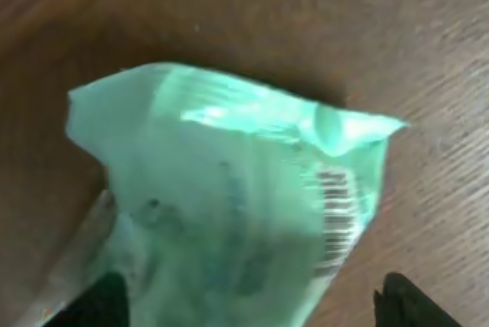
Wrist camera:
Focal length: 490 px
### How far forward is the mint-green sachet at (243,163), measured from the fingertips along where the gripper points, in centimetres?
3.3 centimetres

